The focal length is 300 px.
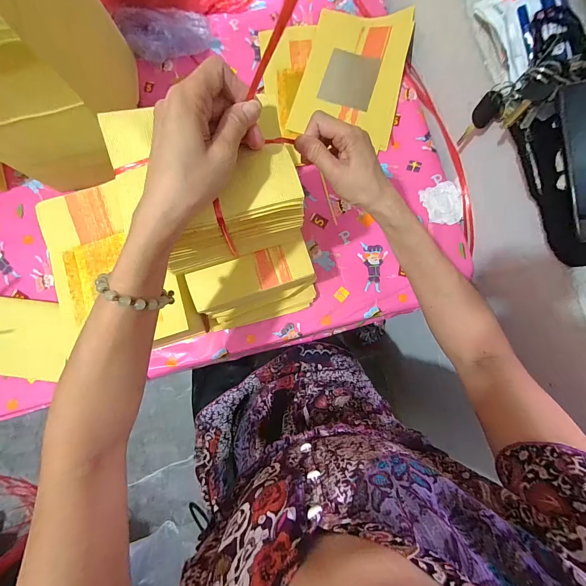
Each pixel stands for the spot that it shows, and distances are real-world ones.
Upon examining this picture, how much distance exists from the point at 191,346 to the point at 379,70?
564 millimetres

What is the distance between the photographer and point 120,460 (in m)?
0.268

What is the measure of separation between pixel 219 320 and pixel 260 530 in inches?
10.55

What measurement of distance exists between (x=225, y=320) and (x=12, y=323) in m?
0.336

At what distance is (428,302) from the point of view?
358 millimetres

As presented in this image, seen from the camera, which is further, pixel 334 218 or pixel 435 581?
pixel 334 218

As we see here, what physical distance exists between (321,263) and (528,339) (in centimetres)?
31.7

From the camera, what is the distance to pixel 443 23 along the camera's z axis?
0.437 m

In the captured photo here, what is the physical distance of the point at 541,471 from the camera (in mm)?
224

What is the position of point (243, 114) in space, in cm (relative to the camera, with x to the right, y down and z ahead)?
(-3.9, -14.3, 23.9)

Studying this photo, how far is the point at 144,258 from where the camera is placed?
0.724 feet

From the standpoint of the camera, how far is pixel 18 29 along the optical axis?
0.878 feet

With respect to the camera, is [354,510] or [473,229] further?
[473,229]

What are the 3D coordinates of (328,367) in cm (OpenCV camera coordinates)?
(7.0, 14.9, 59.4)

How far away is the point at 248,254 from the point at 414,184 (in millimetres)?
310

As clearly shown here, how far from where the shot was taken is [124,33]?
0.483m

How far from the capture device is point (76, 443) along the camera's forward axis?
0.234m

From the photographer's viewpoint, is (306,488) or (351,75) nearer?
(306,488)

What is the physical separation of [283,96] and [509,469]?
58.8 centimetres

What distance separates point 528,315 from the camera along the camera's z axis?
16.37 inches

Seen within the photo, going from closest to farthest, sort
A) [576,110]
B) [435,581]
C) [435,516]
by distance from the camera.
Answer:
[435,581], [435,516], [576,110]

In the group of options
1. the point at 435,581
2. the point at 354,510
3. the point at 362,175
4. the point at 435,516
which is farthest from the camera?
the point at 362,175

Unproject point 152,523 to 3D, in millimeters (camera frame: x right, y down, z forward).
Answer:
(-525, 857, 1109)
